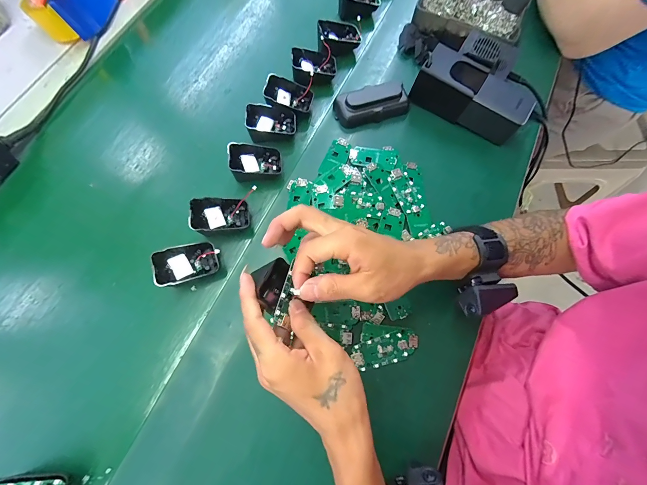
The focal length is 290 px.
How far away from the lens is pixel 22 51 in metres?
0.489

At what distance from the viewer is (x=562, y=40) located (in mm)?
550

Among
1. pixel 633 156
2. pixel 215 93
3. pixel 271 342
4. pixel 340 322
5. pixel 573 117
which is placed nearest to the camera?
pixel 271 342

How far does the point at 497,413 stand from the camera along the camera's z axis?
355mm

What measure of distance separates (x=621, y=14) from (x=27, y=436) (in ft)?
3.307

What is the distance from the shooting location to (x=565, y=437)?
31.2 centimetres

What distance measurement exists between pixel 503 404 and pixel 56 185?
2.436ft

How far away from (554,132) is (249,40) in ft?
2.160

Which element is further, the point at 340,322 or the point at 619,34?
the point at 619,34

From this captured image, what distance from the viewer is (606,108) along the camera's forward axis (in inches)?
22.22

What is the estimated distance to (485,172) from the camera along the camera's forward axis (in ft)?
1.333

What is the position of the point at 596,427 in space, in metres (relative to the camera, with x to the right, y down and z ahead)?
(0.262, 0.177, 0.281)

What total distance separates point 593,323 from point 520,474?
0.607ft

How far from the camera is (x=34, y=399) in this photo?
340mm

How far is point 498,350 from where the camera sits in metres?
0.407

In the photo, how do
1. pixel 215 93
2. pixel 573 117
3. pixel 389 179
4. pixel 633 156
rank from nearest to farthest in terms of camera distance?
1. pixel 389 179
2. pixel 215 93
3. pixel 573 117
4. pixel 633 156

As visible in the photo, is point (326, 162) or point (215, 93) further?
point (215, 93)

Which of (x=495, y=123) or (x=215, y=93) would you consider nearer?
(x=495, y=123)

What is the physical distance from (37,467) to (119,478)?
9.0 cm

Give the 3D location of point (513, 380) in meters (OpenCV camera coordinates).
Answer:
(0.234, 0.171, 0.360)

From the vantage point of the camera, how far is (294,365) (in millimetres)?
222

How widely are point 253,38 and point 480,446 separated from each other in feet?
2.253

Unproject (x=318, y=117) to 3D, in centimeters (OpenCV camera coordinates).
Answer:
(-0.8, -19.3, 45.0)
